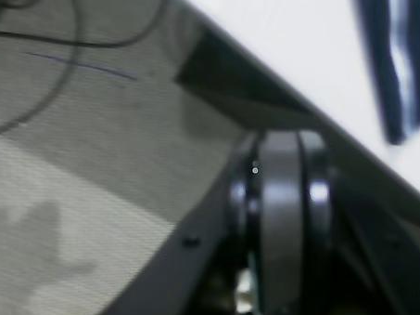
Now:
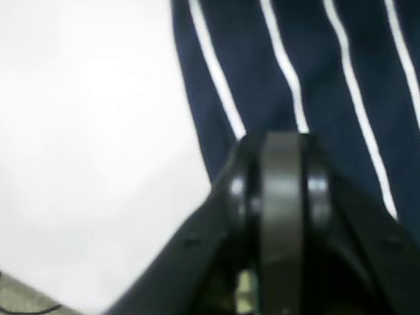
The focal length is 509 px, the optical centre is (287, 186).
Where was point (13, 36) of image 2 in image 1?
out of view
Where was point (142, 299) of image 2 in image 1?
on the gripper
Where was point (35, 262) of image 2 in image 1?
out of view
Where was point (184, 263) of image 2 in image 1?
on the gripper
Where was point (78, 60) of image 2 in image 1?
out of view
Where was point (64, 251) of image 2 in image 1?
out of view
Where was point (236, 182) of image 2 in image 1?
on the gripper
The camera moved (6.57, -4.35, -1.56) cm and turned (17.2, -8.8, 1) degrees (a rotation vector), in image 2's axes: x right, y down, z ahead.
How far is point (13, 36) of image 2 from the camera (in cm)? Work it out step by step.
Match in image 1: out of view, so can't triangulate
Depth by eye ≈ 16.4 cm
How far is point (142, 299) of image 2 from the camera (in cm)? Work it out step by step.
Match in image 1: it moves with the camera, so can't triangulate
Depth by eye ≈ 7.0 cm
